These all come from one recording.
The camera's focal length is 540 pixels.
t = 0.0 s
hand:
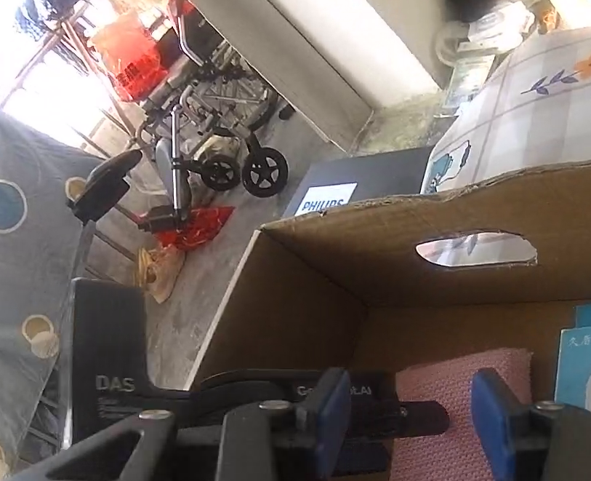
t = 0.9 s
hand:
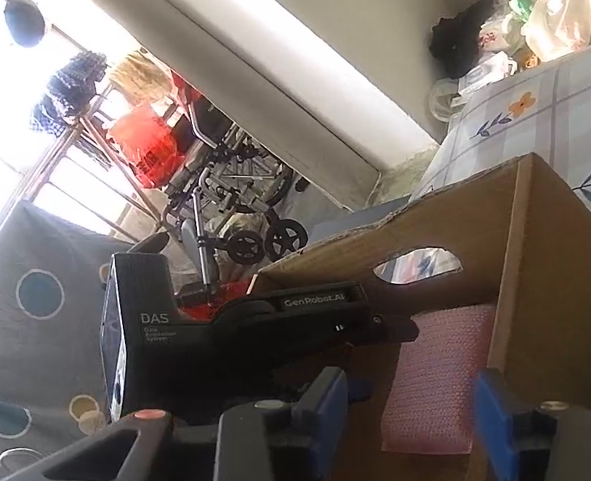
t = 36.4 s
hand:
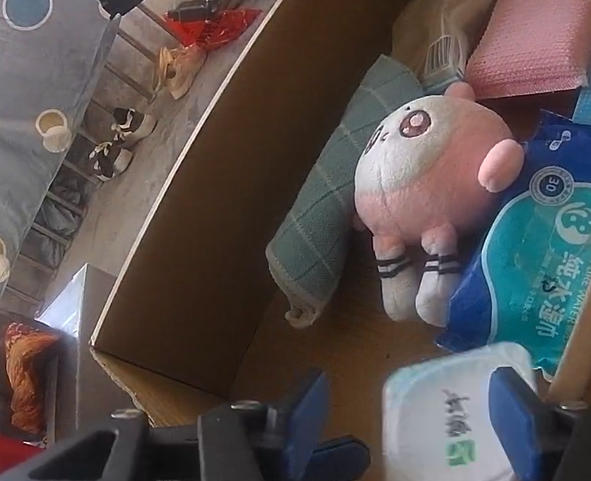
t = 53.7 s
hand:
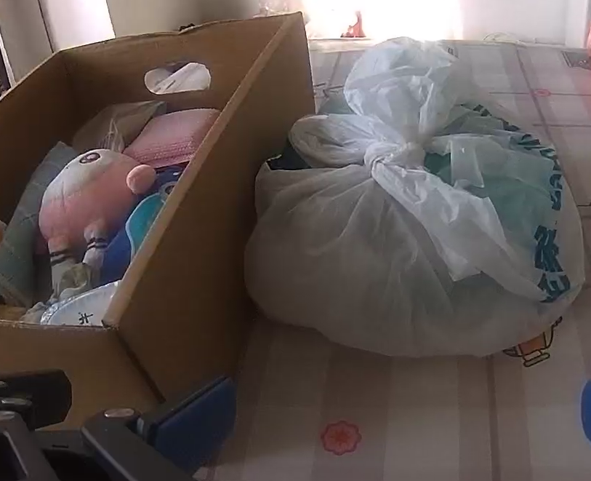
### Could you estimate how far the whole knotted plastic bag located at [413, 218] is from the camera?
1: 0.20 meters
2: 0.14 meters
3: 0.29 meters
3: 0.29 meters

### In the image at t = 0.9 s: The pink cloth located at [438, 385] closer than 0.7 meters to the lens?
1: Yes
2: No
1: Yes

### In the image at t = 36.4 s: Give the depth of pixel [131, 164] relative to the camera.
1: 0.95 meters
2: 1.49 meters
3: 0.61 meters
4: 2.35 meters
4: 2.35 meters

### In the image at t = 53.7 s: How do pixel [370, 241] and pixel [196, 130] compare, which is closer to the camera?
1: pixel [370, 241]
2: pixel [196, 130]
1: pixel [370, 241]

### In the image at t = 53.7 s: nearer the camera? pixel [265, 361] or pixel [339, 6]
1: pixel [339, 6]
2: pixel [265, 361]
2: pixel [265, 361]

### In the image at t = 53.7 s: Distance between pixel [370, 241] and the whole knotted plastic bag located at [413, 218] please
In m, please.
0.03 meters

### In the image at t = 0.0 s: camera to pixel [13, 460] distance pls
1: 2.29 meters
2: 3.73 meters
1: 2.29 meters

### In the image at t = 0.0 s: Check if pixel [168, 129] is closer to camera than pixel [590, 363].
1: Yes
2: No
2: No

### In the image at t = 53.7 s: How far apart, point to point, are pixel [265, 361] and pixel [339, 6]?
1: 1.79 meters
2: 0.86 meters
1: 1.79 meters

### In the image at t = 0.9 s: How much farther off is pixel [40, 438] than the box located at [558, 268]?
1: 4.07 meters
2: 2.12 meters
2: 2.12 meters

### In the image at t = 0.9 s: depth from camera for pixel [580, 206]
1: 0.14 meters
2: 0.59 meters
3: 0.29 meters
3: 0.29 meters

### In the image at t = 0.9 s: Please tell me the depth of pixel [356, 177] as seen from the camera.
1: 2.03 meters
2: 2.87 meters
1: 2.03 meters

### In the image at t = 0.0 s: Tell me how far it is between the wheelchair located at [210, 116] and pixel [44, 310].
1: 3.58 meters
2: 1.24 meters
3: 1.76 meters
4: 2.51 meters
2: 1.24 meters

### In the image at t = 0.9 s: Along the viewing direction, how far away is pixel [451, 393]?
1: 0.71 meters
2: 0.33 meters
2: 0.33 meters

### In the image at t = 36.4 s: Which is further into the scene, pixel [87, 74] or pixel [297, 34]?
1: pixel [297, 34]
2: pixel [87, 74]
2: pixel [87, 74]

